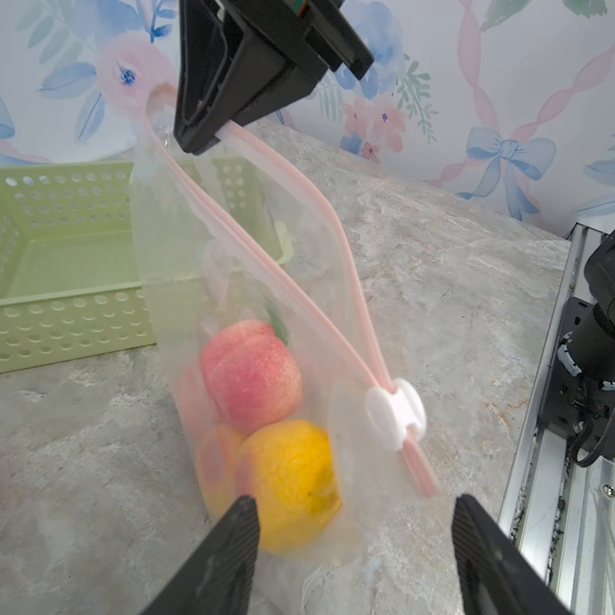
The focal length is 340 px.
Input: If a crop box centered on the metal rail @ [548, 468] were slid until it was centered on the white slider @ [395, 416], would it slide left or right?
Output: Left.
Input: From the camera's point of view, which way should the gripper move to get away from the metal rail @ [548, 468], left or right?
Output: Left.
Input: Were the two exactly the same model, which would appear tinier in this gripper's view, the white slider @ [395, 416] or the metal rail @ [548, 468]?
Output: The metal rail.
